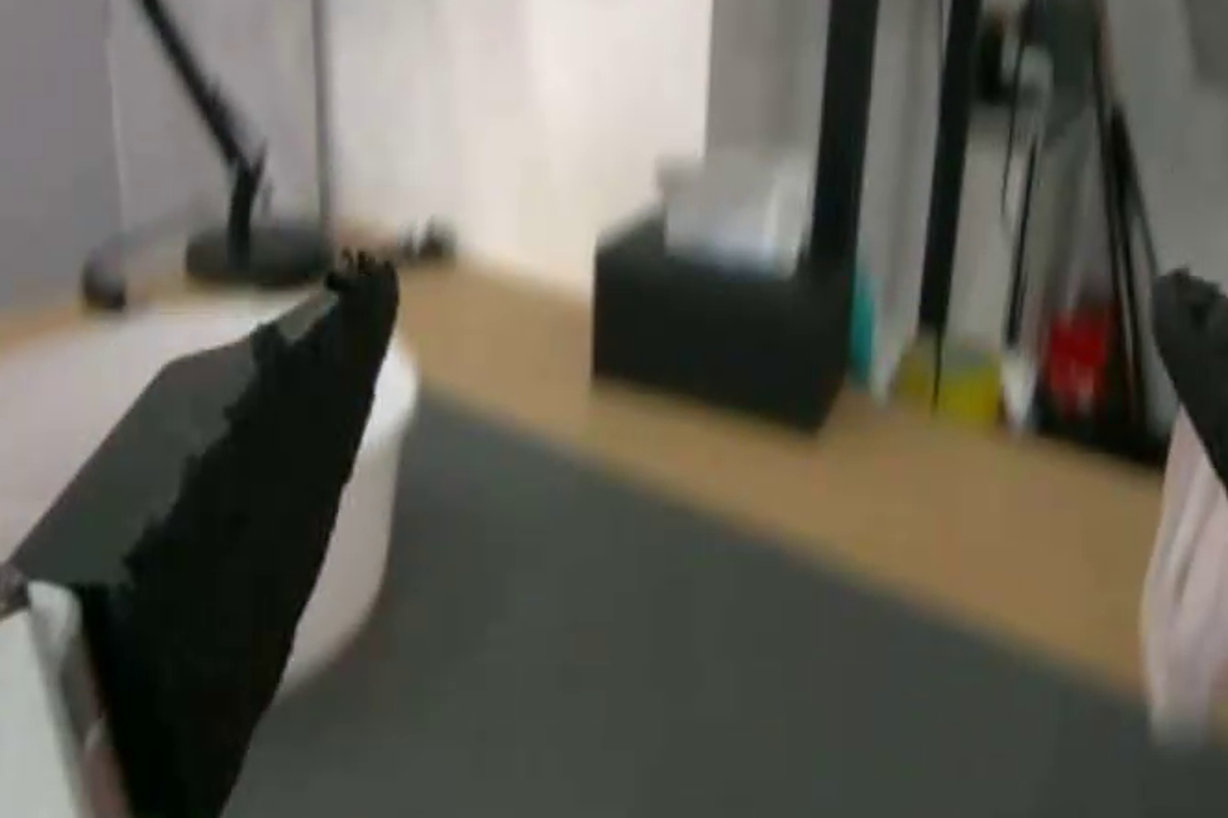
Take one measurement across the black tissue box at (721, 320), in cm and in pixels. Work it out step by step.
Real span ≈ 21.4 cm
Opposite edges: (596, 288), (847, 352)
Apparent span = √((847 − 596)² + (352 − 288)²) = 259 px
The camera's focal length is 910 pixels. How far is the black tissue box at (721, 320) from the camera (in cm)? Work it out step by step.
Depth = focal length × real span / apparent span = 910 × 21.4 / 259 = 75.2 cm
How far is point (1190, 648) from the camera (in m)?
0.26
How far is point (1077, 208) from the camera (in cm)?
274.3
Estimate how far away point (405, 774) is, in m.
0.42
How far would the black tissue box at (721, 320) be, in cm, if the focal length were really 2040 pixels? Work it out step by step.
Depth = focal length × real span / apparent span = 2040 × 21.4 / 259 = 168.6 cm
